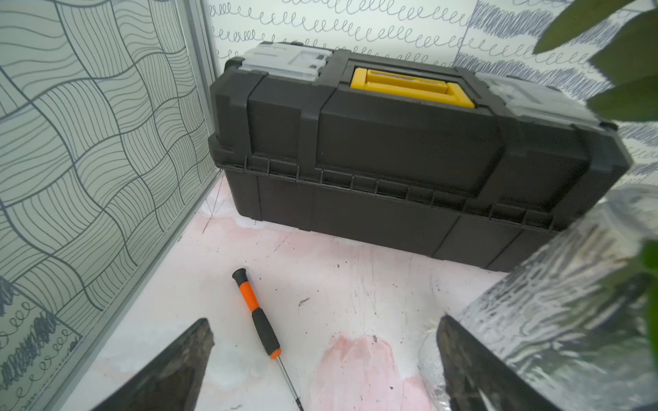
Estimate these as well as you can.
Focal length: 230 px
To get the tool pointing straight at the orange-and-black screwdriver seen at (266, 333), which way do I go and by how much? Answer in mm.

56 millimeters left and 120 millimeters down

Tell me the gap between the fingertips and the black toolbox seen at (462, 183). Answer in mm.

201 millimeters

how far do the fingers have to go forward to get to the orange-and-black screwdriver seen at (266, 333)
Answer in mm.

82 millimeters

